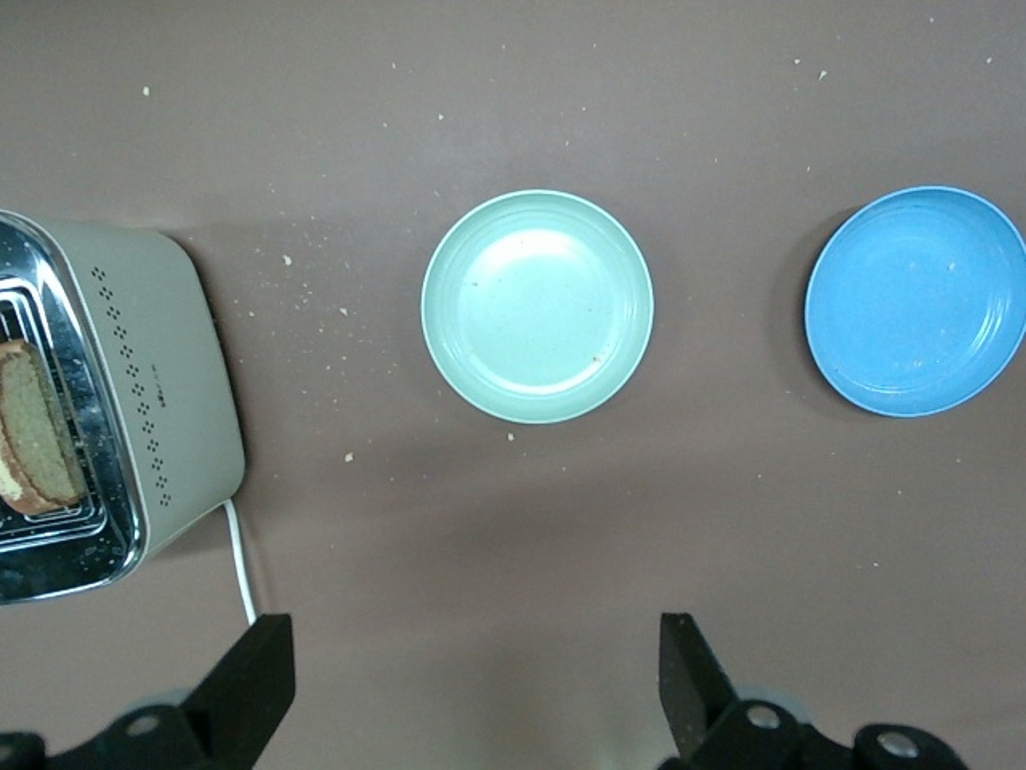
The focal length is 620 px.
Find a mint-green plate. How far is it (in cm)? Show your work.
Pixel: (537, 307)
Endpoints: (454, 389), (620, 223)
Size in pixels = √((620 − 454)² + (389 − 223)²) = 235 px
Real size ≈ 19.9 cm
Distance = focal length × real size ÷ size in pixels = 620 × 19.9 ÷ 235 = 52.5 cm
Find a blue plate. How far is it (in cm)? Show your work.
Pixel: (917, 299)
Endpoints: (915, 188), (915, 416)
Size in pixels = 416 − 188 = 228 px
Real size ≈ 19.7 cm
Distance = focal length × real size ÷ size in pixels = 620 × 19.7 ÷ 228 = 53.6 cm
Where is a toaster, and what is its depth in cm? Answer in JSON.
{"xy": [146, 387], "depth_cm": 42.3}
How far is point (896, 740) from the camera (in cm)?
9.5
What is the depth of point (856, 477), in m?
0.580
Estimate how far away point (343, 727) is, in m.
0.622
